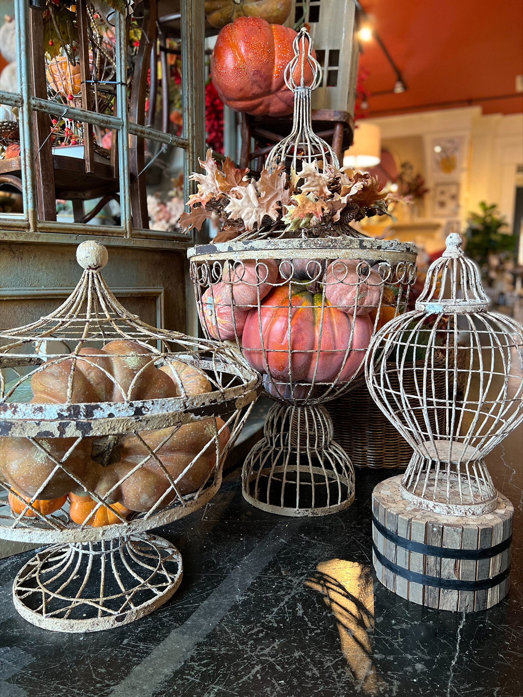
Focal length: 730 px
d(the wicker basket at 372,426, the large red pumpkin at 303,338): 0.43 m
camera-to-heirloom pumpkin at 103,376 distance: 1.00 m
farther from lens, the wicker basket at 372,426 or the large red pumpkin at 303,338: the wicker basket
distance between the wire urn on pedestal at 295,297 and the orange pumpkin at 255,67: 0.61 m
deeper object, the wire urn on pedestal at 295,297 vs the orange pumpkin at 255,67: the orange pumpkin
